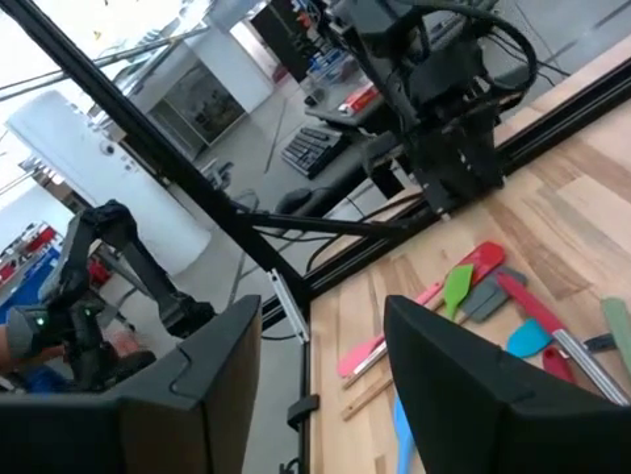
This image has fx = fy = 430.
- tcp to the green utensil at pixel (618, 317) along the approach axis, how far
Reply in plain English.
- Close to 268 millimeters.
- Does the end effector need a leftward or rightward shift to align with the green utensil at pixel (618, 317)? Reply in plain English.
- Right, no doubt.
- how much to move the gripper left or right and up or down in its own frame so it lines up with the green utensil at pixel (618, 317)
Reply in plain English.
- It's 319 millimeters to the right and 164 millimeters down in the gripper's frame.
